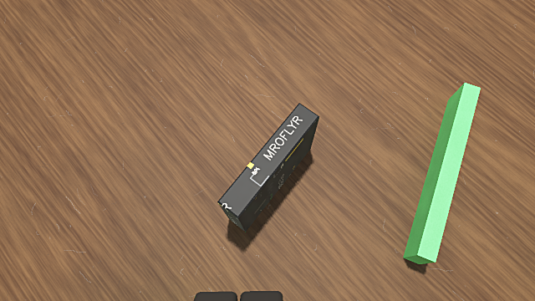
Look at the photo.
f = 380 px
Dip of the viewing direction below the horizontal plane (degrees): 71
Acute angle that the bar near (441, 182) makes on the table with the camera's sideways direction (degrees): 68
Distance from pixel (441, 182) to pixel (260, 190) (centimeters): 11
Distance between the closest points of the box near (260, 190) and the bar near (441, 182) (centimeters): 8
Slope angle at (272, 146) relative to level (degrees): 1
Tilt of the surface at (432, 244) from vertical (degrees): 90
